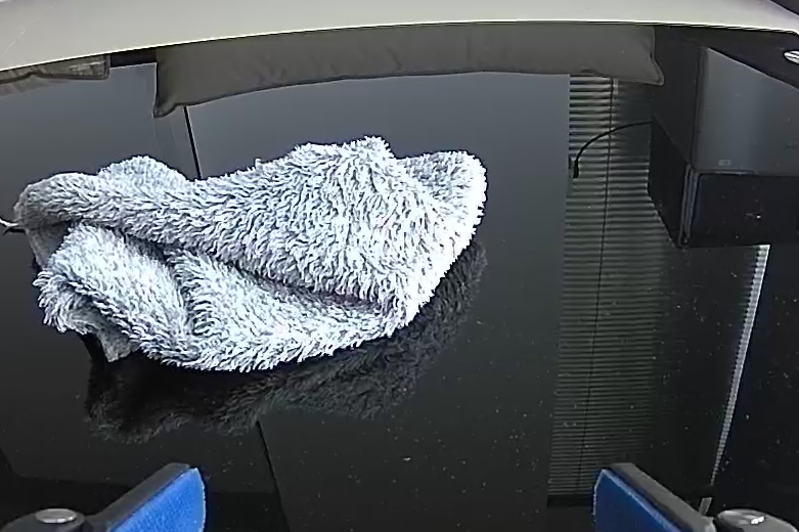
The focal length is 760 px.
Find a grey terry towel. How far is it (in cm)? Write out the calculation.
Pixel: (306, 255)
Edges: (36, 277), (470, 241)
Apparent size = √((470 - 36)² + (277 - 241)²) = 435 px
Actual size ≈ 15.0 cm
Depth = focal length · actual size / apparent size = 760 · 15.0 / 435 = 26.2 cm
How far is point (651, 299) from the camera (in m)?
0.257
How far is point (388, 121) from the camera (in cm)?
40.8
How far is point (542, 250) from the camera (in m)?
0.287
